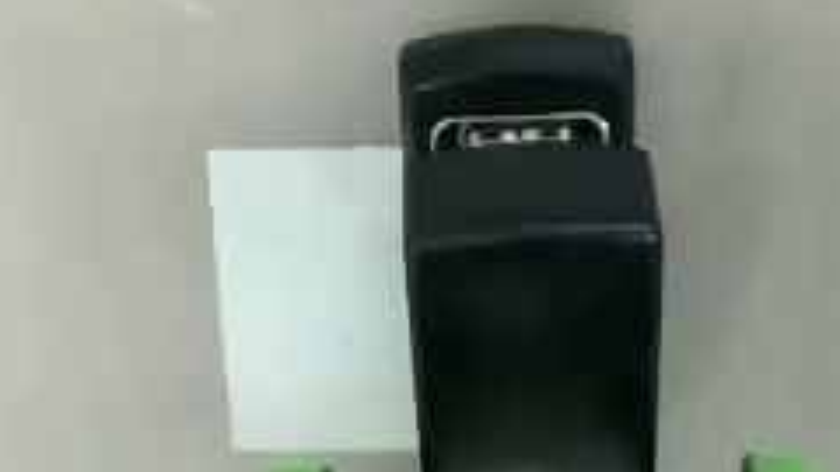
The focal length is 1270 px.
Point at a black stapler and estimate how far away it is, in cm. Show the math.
Position in the image: (530, 431)
Endpoints: (418, 425), (656, 420)
Size in the image = √((656 - 418)² + (425 - 420)²) = 238 px
True size ≈ 2.7 cm
Distance = focal length × true size / size in the image = 1270 × 2.7 / 238 = 14.4 cm
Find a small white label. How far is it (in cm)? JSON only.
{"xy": [306, 295], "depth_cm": 19.0}
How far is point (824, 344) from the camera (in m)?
0.196
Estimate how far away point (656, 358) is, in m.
0.138
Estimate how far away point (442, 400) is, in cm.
13.9
